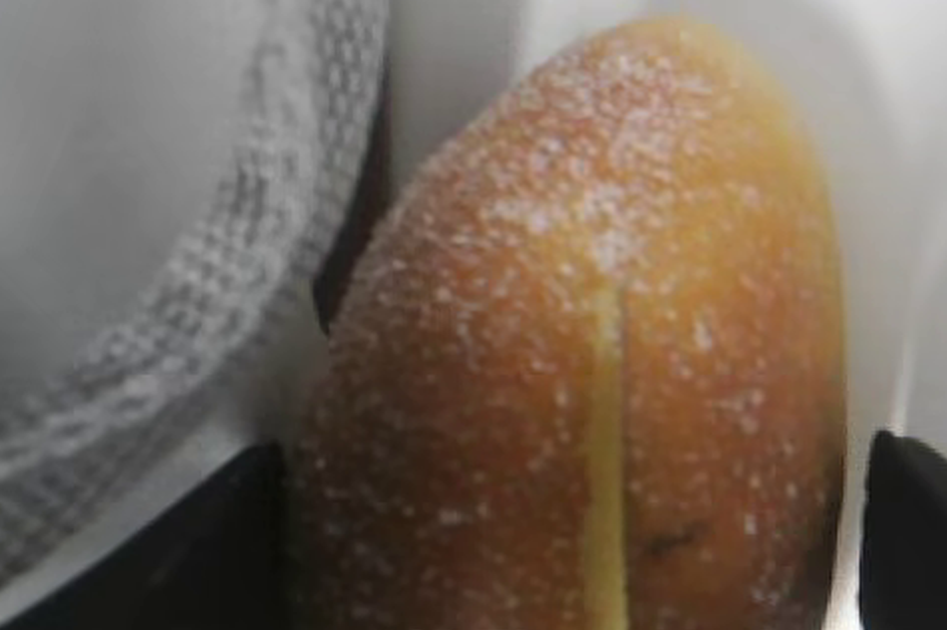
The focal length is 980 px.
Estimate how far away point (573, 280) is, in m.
0.098
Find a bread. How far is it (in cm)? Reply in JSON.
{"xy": [569, 453], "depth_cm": 9.5}
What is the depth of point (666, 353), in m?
0.095
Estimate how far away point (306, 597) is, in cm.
11.0
